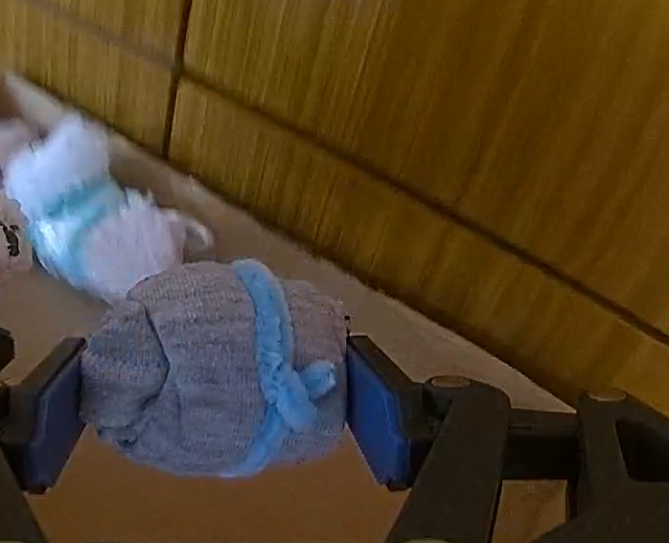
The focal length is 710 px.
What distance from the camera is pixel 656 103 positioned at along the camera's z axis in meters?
0.19

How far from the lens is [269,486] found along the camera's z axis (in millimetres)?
232

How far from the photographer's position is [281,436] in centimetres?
12.3

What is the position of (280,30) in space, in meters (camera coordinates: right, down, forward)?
(-0.018, -0.085, 0.243)

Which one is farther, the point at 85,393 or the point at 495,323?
the point at 495,323

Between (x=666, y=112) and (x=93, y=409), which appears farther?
(x=666, y=112)

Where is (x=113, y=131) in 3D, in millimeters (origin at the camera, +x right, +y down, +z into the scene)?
(-100, -63, 311)

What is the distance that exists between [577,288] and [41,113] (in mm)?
227

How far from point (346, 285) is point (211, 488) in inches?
3.60

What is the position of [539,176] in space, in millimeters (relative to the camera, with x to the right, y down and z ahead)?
(67, -29, 226)

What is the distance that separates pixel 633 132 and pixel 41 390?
17.8 centimetres

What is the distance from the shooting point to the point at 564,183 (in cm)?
22.3

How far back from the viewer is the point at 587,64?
0.20 m

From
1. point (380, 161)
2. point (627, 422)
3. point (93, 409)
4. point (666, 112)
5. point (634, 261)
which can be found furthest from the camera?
point (380, 161)

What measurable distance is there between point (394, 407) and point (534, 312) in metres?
0.16

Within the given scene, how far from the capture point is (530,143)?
0.22 m

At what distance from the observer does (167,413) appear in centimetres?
12.0

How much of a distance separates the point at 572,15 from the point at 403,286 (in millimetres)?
124

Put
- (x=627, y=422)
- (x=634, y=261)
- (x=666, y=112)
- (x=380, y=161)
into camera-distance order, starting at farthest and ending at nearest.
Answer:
(x=380, y=161) → (x=634, y=261) → (x=666, y=112) → (x=627, y=422)

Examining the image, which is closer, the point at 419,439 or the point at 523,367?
the point at 419,439

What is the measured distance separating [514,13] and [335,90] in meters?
0.07

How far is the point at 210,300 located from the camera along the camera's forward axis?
0.13 m

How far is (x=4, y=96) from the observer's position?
303mm
